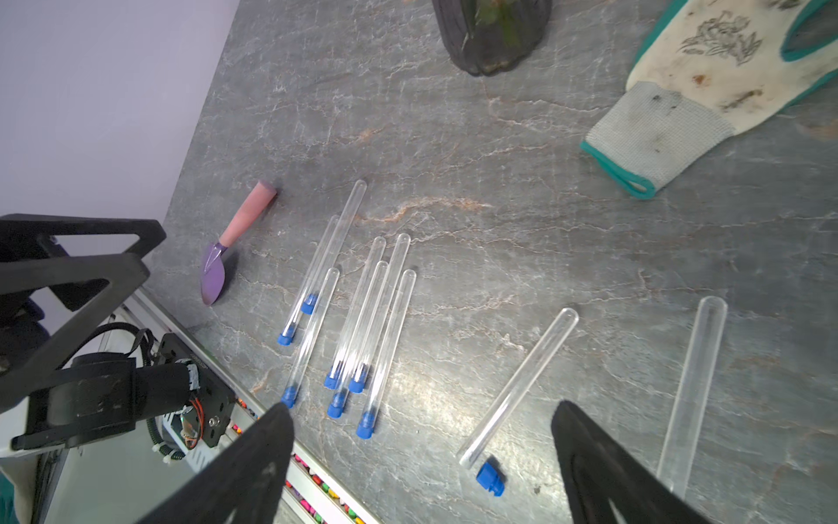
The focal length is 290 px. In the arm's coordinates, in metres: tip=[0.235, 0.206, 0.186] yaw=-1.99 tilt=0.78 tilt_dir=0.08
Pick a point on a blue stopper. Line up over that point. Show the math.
Blue stopper: at (490, 481)
Spot straight below the gripper: (510, 359)
Offset right in the image ≈ -0.018 m
Offset up in the image ≈ -0.086 m
Image right, in the arm's axes = (cos(yaw), sin(yaw)) = (cos(-1.99), sin(-1.99)) = (-0.407, -0.913)
Image up, in the arm's axes = (-sin(yaw), cos(yaw)) = (0.913, -0.407)
Move = offset right × image right + offset up × image up = -0.018 × (-0.407, -0.913) + (-0.086) × (0.913, -0.407) = (-0.071, 0.051) m
Goal = tip + move = (0.235, 0.206) + (-0.071, 0.051) = (0.164, 0.257) m
Distance to move = √((-0.071)² + 0.051²) = 0.087 m
Lined up before the move (within 0.02 m)? 0.087 ≥ 0.02, so no
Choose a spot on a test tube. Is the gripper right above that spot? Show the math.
Test tube: at (534, 364)
Spot straight below the gripper: (510, 359)
Offset right in the image ≈ 0.019 m
Offset up in the image ≈ -0.003 m
Image right, in the arm's axes = (cos(yaw), sin(yaw)) = (cos(-1.99), sin(-1.99)) = (-0.407, -0.913)
Image up, in the arm's axes = (-sin(yaw), cos(yaw)) = (0.913, -0.407)
Move = offset right × image right + offset up × image up = 0.019 × (-0.407, -0.913) + (-0.003) × (0.913, -0.407) = (-0.010, -0.016) m
Goal = tip + move = (0.235, 0.206) + (-0.010, -0.016) = (0.225, 0.190) m
Distance to move = √((-0.010)² + (-0.016)²) = 0.019 m
Lined up (within 0.02 m)? 0.019 < 0.02, so yes
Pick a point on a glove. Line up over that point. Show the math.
Glove: at (717, 75)
Spot straight below the gripper: (510, 359)
Offset right in the image ≈ 0.155 m
Offset up in the image ≈ 0.192 m
Image right, in the arm's axes = (cos(yaw), sin(yaw)) = (cos(-1.99), sin(-1.99)) = (-0.407, -0.913)
Image up, in the arm's axes = (-sin(yaw), cos(yaw)) = (0.913, -0.407)
Move = offset right × image right + offset up × image up = 0.155 × (-0.407, -0.913) + 0.192 × (0.913, -0.407) = (0.112, -0.220) m
Goal = tip + move = (0.235, 0.206) + (0.112, -0.220) = (0.347, -0.014) m
Distance to move = √(0.112² + (-0.220)²) = 0.247 m
Lined up before the move (within 0.02 m)? 0.247 ≥ 0.02, so no
